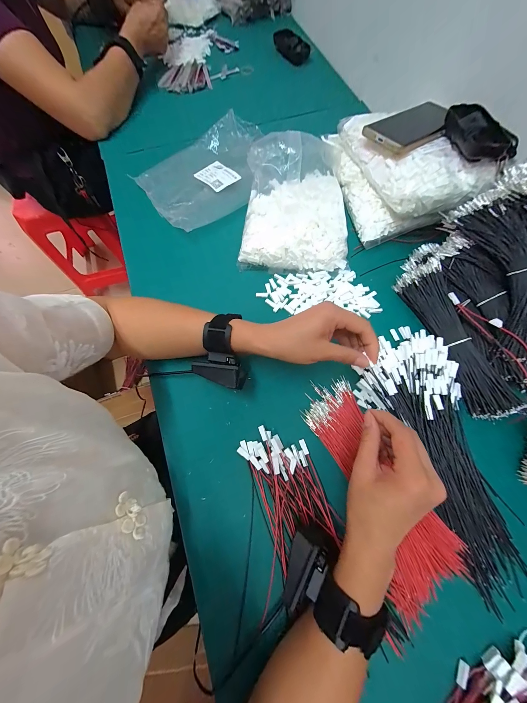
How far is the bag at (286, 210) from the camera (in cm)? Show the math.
Edges: (293, 130), (293, 271)
Real size ≈ 23.4 cm
Size in pixels = 271 − 130 = 141 px
Focal length ≈ 240 px
Depth = focal length × real size ÷ size in pixels = 240 × 23.4 ÷ 141 = 39.8 cm
